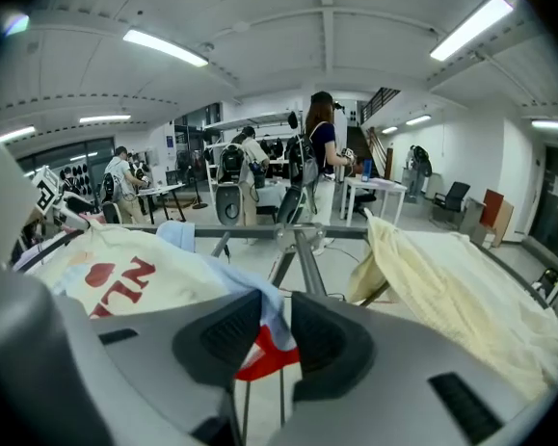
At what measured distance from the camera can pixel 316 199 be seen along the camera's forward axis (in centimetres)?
125.4

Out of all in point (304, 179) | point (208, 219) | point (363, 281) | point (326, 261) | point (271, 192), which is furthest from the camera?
point (208, 219)

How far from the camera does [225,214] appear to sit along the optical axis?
1.51 metres

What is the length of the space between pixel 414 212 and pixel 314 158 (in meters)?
3.06

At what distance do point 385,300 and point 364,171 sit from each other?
5.146ft

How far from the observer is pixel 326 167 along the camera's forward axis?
1138 mm

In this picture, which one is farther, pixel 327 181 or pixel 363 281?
pixel 327 181

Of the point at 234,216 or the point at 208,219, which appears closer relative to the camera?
the point at 234,216

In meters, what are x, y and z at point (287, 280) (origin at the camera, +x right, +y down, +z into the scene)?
(0.079, 0.533, 1.284)

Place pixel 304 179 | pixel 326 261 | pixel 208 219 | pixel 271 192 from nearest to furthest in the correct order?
pixel 304 179 → pixel 326 261 → pixel 271 192 → pixel 208 219

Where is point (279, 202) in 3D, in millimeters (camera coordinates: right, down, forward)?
(0, -250, 1777)

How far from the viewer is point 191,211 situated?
10.712ft

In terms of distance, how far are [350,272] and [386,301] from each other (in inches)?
17.55

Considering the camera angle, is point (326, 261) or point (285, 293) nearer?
point (285, 293)

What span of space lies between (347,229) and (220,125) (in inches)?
128.28

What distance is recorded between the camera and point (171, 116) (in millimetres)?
3133

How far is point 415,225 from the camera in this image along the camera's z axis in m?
2.14

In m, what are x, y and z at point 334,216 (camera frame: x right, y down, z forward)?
(1.049, -0.125, 2.617)

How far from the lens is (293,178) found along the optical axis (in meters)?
1.20

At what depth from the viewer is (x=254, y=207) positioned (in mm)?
1741

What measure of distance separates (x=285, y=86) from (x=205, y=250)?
3488mm

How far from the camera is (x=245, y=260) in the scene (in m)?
1.58

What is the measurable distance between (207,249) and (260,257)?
0.77 metres
